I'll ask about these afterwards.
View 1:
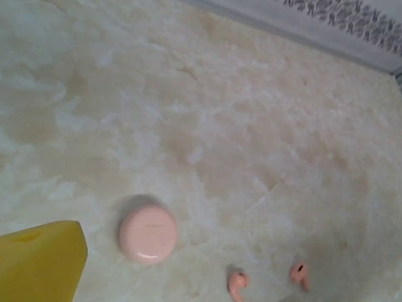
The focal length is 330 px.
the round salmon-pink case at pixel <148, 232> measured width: 4.7 cm.
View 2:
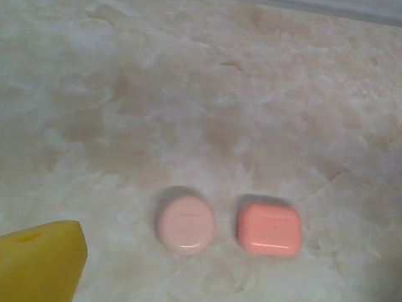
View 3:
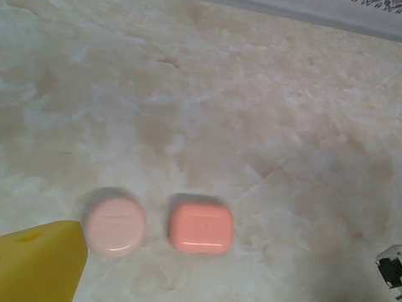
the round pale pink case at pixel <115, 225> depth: 27.1 cm.
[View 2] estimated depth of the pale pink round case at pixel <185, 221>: 27.7 cm.
